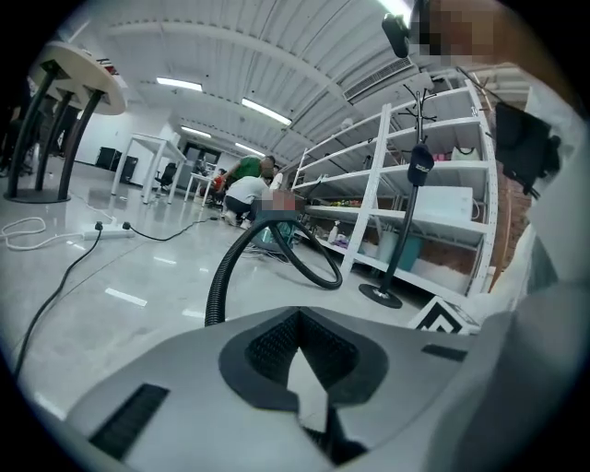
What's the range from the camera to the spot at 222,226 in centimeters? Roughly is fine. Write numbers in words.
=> One hundred forty-eight centimetres
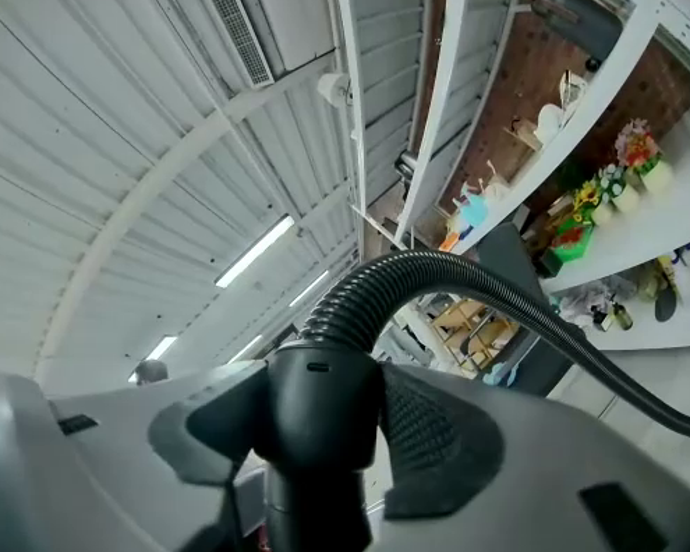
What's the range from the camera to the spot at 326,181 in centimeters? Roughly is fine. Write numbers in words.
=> Three hundred centimetres
